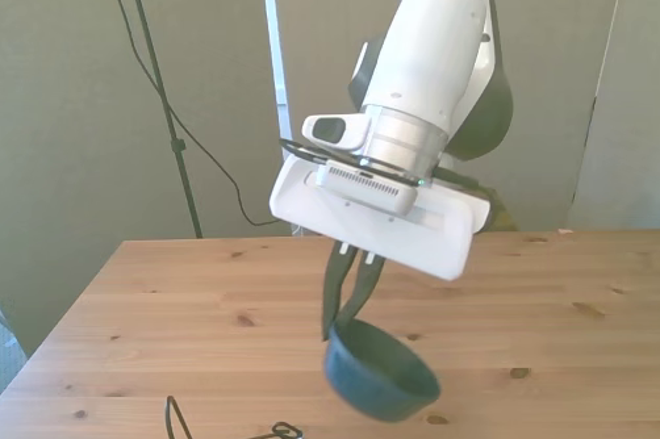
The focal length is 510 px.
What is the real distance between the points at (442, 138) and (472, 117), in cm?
9.6
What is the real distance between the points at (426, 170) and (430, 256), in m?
0.078
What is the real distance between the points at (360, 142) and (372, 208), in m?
0.061
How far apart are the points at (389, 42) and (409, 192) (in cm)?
13.4
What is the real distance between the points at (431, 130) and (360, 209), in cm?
9.5
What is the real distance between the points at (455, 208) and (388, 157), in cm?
7.5
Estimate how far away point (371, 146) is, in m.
0.454
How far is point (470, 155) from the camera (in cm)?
56.5
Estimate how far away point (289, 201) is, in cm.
50.1
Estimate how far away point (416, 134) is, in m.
0.447
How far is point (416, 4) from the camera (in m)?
0.444
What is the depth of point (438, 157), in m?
0.471
